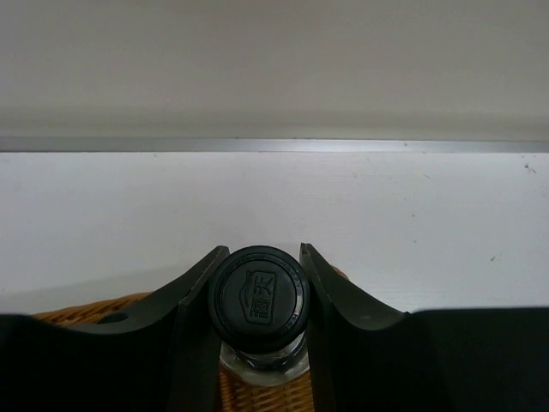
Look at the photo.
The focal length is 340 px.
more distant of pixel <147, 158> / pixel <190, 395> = Pixel <147, 158>
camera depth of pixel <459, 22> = 29.4 cm
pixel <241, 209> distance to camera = 39.7 cm
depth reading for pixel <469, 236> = 38.4 cm
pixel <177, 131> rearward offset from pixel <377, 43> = 12.9 cm
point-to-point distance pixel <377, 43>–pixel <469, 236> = 23.6 cm
